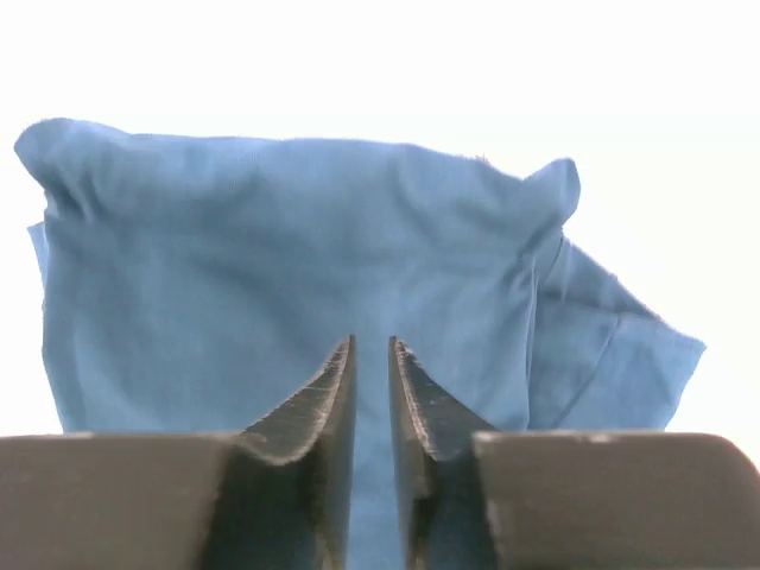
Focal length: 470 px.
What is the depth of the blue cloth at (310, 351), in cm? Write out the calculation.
Physical size ≈ 31.1 cm
Opposite edges: (44, 332), (688, 379)
Apparent size = √((688 - 44)² + (379 - 332)²) = 646 px
Depth = focal length × physical size / apparent size = 470 × 31.1 / 646 = 22.6 cm
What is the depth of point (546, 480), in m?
0.032
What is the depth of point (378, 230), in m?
0.219
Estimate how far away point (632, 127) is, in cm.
25.6
